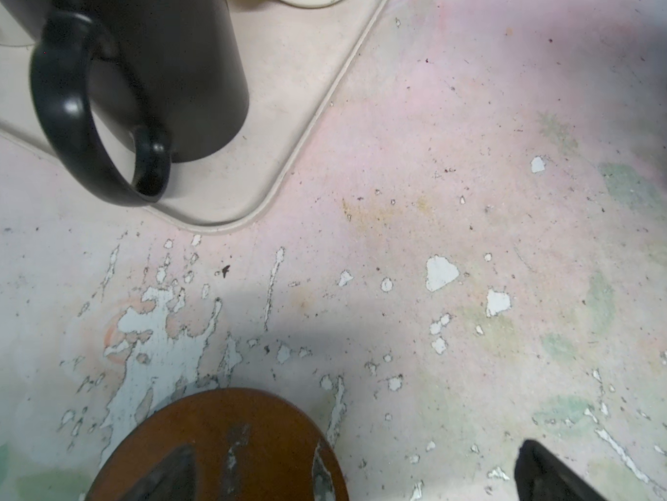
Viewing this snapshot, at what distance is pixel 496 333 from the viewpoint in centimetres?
17.0

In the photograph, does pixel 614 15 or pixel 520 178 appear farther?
pixel 614 15

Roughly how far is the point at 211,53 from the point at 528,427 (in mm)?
224

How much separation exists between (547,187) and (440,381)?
0.440 ft

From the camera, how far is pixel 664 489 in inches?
5.91

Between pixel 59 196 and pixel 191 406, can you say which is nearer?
pixel 191 406

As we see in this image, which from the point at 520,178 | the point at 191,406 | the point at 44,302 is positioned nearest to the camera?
the point at 191,406

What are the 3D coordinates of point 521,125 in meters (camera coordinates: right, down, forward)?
(0.126, -0.078, 0.212)

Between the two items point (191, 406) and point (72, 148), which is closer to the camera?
point (72, 148)

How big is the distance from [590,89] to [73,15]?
0.959 ft

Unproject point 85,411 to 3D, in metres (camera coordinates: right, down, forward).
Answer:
(-0.111, 0.068, 0.154)

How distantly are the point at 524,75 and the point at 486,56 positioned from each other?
0.098 feet

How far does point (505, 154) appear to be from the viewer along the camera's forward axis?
204 millimetres

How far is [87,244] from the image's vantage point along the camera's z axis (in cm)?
17.7

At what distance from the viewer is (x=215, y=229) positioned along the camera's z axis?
0.550 ft

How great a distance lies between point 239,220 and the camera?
0.169 metres

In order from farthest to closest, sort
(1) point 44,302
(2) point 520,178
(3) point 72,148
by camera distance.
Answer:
1. (2) point 520,178
2. (1) point 44,302
3. (3) point 72,148

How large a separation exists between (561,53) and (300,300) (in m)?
0.252

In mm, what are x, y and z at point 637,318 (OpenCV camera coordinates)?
(177, 37, 176)

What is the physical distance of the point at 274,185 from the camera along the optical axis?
17.7 cm

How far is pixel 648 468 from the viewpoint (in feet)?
0.502

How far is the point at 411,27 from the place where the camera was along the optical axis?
23.0 cm

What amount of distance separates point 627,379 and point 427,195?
145mm
